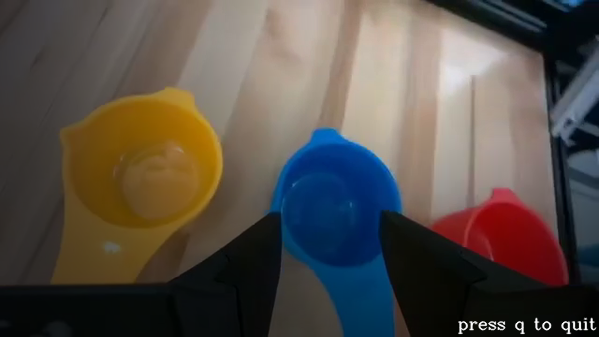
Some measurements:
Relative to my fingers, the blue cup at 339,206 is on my right.
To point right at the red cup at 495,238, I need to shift 139 millimeters to the right and 72 millimeters down.
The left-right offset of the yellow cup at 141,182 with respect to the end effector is 113 millimeters to the left.
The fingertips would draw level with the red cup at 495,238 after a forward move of 105 millimeters.
